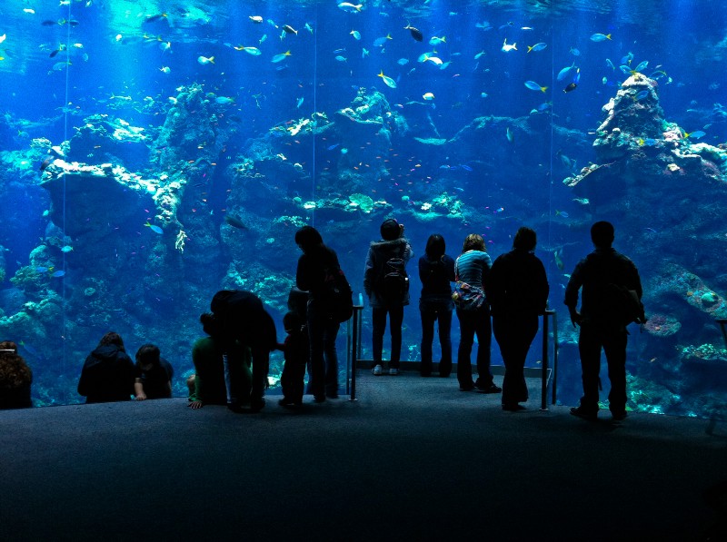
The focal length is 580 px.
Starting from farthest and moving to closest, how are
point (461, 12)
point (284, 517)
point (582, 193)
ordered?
point (461, 12) > point (582, 193) > point (284, 517)

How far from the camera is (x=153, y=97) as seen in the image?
38.4 m

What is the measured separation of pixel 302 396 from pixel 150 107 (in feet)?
117

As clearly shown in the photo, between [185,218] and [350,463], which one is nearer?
[350,463]

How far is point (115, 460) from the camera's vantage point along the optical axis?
3699mm

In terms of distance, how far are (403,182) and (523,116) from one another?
721 cm

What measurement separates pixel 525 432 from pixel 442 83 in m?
32.0

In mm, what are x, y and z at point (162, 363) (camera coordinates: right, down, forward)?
(-2169, 999, 6203)

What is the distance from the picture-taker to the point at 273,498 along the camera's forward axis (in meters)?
2.96

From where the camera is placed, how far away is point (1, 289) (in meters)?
27.5

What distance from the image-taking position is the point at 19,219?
3284cm

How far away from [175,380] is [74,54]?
2713cm

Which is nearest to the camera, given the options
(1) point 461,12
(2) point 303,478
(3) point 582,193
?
(2) point 303,478

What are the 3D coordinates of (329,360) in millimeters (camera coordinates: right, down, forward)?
(-349, 922, 5902)

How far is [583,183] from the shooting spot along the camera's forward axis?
23.2m

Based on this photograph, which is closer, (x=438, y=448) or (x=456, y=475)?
(x=456, y=475)

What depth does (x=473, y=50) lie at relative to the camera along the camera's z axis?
34.3 meters

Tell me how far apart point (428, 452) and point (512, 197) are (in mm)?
27352

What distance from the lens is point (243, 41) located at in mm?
34094

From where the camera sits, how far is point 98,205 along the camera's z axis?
77.5 ft

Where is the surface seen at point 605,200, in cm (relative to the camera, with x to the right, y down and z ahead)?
(983, -288, 2338)

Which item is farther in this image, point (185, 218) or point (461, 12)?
point (461, 12)

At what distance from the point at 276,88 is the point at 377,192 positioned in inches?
425
